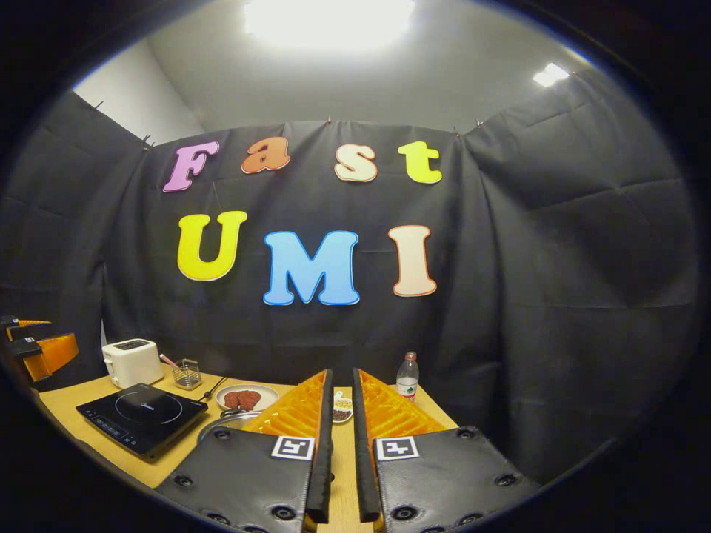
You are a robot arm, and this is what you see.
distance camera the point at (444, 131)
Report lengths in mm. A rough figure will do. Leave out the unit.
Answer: 1123
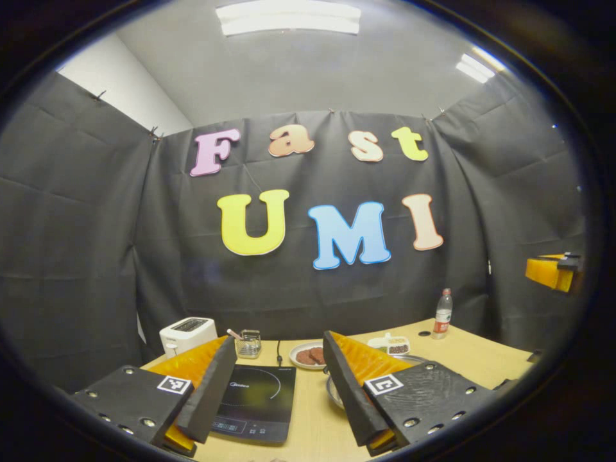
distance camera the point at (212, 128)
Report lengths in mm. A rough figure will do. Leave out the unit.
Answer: 1109
